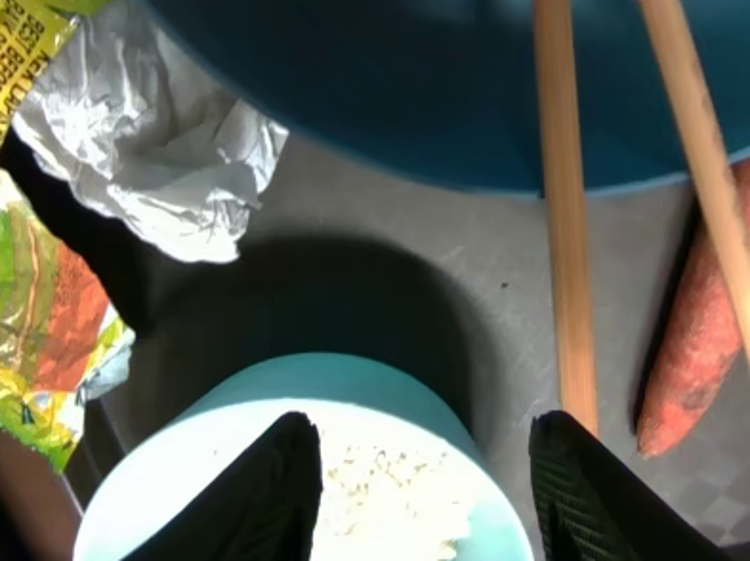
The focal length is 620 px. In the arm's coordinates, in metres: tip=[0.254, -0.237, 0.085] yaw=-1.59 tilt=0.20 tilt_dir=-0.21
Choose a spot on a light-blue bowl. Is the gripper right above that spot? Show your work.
Light-blue bowl: pixel (334, 386)
Going straight down, the gripper lands at: (404, 260)
Offset right in the picture: about -0.018 m
Offset up in the picture: about -0.021 m
Picture right, in the arm's axes = (cos(yaw), sin(yaw)) = (cos(-1.59), sin(-1.59)) = (-0.019, -1.000)
Picture up, in the arm's axes = (-sin(yaw), cos(yaw)) = (1.000, -0.019)
Move = offset right * picture right + offset up * picture up = -0.018 * (-0.019, -1.000) + (-0.021) * (1.000, -0.019) = (-0.021, 0.018) m
Target = tip + move = (0.254, -0.237) + (-0.021, 0.018) = (0.233, -0.219) m
Distance to move = sqrt((-0.021)^2 + 0.018^2) = 0.028 m
Lined up (within 0.02 m)? 0.028 >= 0.02, so no
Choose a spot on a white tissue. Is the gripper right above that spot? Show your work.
White tissue: pixel (157, 144)
Going straight down, the gripper lands at: (404, 260)
Offset right in the picture: about -0.059 m
Offset up in the picture: about 0.038 m
Picture right, in the arm's axes = (cos(yaw), sin(yaw)) = (cos(-1.59), sin(-1.59)) = (-0.019, -1.000)
Picture up, in the arm's axes = (-sin(yaw), cos(yaw)) = (1.000, -0.019)
Move = offset right * picture right + offset up * picture up = -0.059 * (-0.019, -1.000) + 0.038 * (1.000, -0.019) = (0.039, 0.058) m
Target = tip + move = (0.254, -0.237) + (0.039, 0.058) = (0.293, -0.179) m
Distance to move = sqrt(0.039^2 + 0.058^2) = 0.070 m
Lined up (within 0.02 m)? 0.070 >= 0.02, so no
